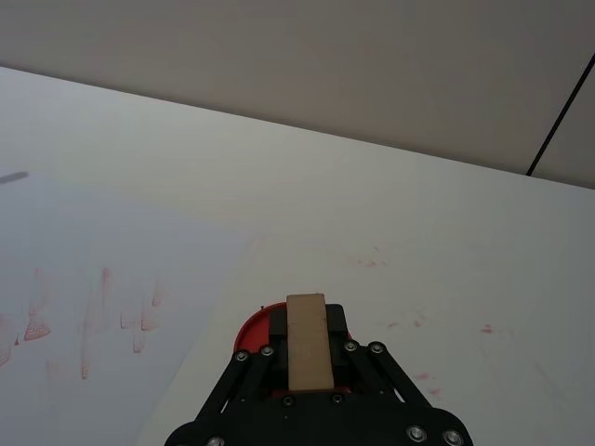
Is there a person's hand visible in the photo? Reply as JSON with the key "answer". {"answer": "no"}
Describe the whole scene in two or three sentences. A black gripper reaches in from the bottom of the view over a white surface, with a flat tan wood-like piece between its jaws and a round red object partly hidden beneath it. The surface has reddish smears and marks on both the left and the right. Behind it is a plain pale wall with a dark line at the upper right.
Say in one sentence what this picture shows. A black gripper with a tan block-like piece is positioned above a red round object on a white surface smudged with red marks.
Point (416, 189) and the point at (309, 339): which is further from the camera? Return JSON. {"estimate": "point (416, 189)"}
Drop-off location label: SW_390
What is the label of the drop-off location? SW_390
